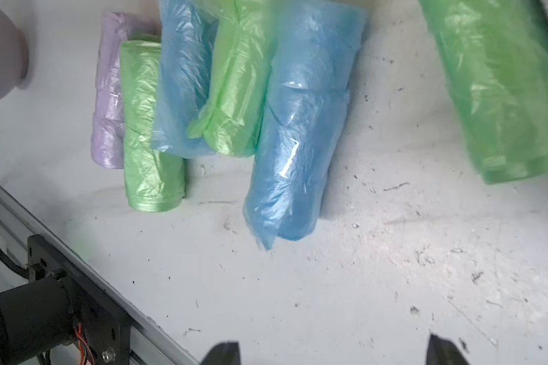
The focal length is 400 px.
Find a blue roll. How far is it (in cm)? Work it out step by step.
Position in the image: (323, 26)
Opposite edges: (277, 236), (327, 1)
Apparent size = sqrt((327 - 277)**2 + (236 - 1)**2) = 240 px
Physical size ~ 10.2 cm
Distance from the camera = focal length * physical size / apparent size = 400 * 10.2 / 240 = 17.0 cm
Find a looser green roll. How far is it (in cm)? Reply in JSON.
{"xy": [531, 119], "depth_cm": 12.2}
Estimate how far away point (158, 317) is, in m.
0.315
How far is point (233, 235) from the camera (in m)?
0.255
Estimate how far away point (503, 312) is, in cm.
16.2
